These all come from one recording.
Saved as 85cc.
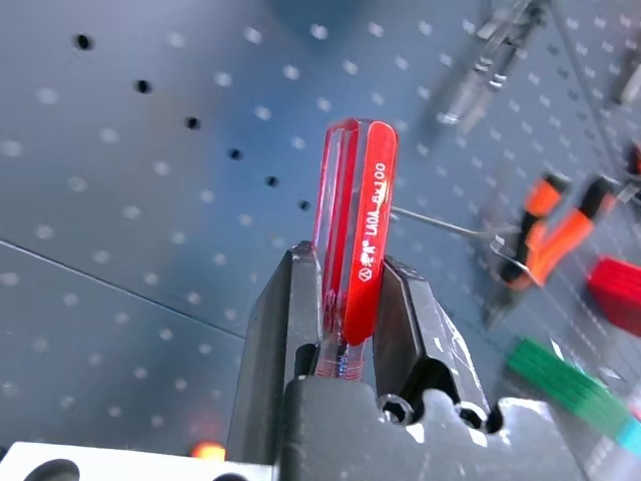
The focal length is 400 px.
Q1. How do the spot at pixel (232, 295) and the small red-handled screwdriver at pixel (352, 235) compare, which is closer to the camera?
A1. the small red-handled screwdriver at pixel (352, 235)

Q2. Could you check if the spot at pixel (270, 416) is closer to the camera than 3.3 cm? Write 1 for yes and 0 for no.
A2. 0

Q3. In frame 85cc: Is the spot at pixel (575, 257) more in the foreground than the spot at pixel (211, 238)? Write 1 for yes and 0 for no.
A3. 0

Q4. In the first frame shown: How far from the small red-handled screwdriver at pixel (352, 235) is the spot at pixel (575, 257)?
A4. 40.6 cm

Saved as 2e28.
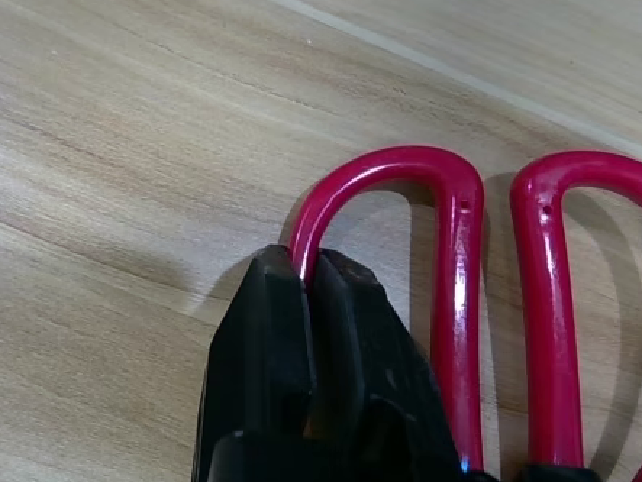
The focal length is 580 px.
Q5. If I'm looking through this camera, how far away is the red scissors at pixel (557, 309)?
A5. 11.3 cm

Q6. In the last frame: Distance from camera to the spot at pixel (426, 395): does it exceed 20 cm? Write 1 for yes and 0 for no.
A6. 0

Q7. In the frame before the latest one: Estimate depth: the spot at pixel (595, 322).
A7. 47.7 cm

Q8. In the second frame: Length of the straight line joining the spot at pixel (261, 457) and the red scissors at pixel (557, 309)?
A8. 7.4 cm

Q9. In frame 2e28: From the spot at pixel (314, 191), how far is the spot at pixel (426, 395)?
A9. 5.4 cm

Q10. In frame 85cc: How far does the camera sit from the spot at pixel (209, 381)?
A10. 22.9 cm

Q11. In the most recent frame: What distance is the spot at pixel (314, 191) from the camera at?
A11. 12.0 cm

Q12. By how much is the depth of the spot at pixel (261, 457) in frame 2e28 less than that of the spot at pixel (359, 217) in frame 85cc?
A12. 4.1 cm

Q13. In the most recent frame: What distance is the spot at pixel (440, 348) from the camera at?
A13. 11.5 cm

